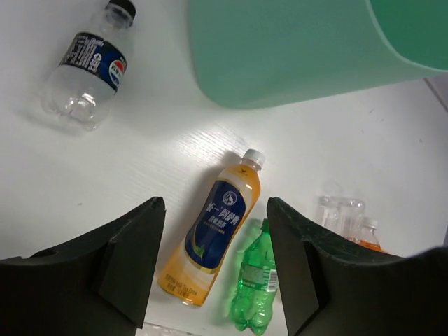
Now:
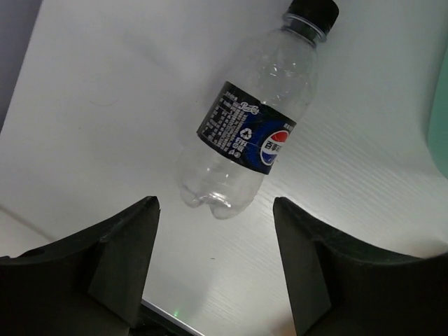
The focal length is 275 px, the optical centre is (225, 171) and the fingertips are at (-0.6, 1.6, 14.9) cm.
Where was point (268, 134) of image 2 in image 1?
[112, 59]
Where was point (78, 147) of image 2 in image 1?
out of view
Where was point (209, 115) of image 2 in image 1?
[68, 51]
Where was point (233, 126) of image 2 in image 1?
[88, 52]
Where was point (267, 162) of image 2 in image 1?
[114, 82]
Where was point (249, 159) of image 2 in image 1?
[103, 73]
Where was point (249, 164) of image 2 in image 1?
[103, 77]
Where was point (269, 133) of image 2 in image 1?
[113, 59]
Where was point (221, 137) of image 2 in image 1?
[81, 59]
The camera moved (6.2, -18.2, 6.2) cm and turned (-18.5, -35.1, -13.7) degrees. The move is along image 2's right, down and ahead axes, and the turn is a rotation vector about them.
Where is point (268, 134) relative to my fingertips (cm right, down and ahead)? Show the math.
Same point in image 1: (112, 59)
Lens distortion: small
With the camera's turn undone = (112, 59) rotated by (18.5, 35.1, 13.7) degrees = (330, -69)
Parallax in y = -69 - 134 = -203 px
Pixels from centre = -69 - 171 = -240 px
Depth = (focal length * move down - pixels from centre * move ahead) / parallax = (275 * (-18.2) - (-240) * 6.2) / (-203) = (-5005 - (-1488)) / (-203) = -3517 / (-203) = 17.3 cm
Right of the camera = (x - centre x) * depth / focal length = (268 - 225) * 17.3 / 275 = 2.7 cm
Down from the camera = (y - centre y) * depth / focal length = (134 - 171) * 17.3 / 275 = -2.3 cm
From the fingertips = (right, down, depth) - fingertips = (2.7, -2.3, 17.3) - (-0.6, 1.6, 14.9) = (3.3, -3.9, 2.4) cm
Between the fingers? no
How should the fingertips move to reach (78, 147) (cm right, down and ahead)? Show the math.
Same point in image 1: out of view, so can't triangulate
Depth ≈ 25.7 cm
Right of the camera ≈ -14.0 cm
Down from the camera ≈ -2.3 cm
From the fingertips = (right, down, depth) - fingertips = (-14.0, -2.3, 25.7) - (-0.6, 1.6, 14.9) = (-13.4, -3.9, 10.8) cm
Between the fingers? no
